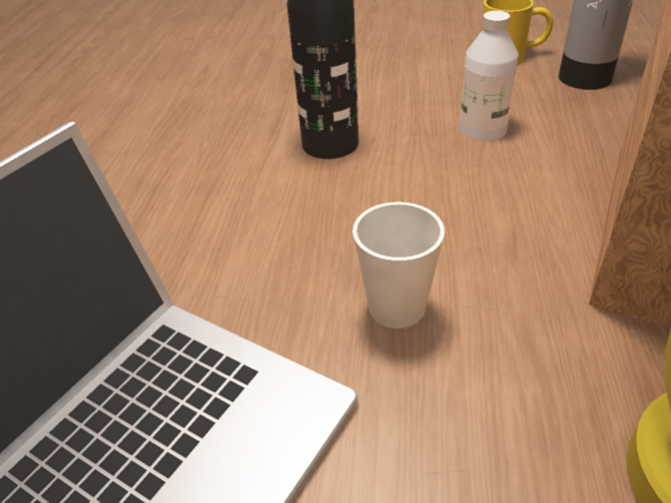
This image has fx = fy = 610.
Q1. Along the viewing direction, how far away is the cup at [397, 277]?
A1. 50.5 cm

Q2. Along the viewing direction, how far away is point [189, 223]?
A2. 69.5 cm

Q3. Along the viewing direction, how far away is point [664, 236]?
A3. 48.9 cm

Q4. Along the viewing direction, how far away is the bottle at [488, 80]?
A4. 73.5 cm

